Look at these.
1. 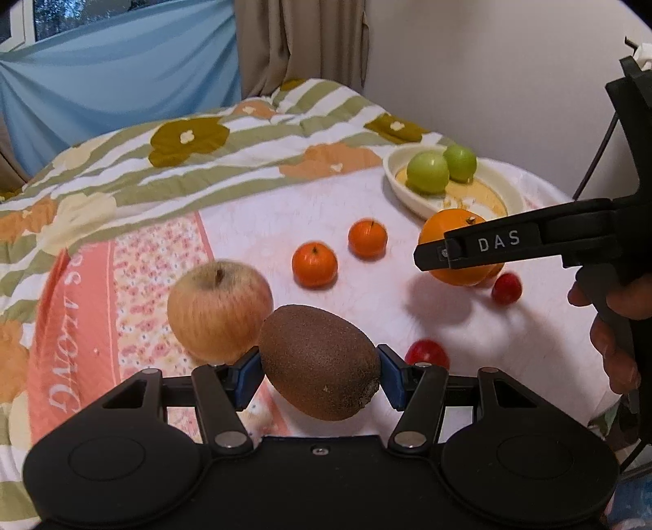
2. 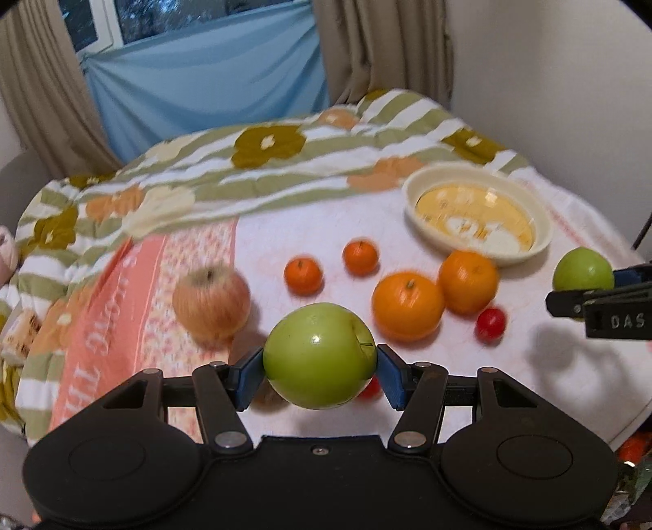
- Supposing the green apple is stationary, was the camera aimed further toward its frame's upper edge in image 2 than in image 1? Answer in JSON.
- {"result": "yes"}
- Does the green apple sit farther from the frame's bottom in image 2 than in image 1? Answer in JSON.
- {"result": "no"}
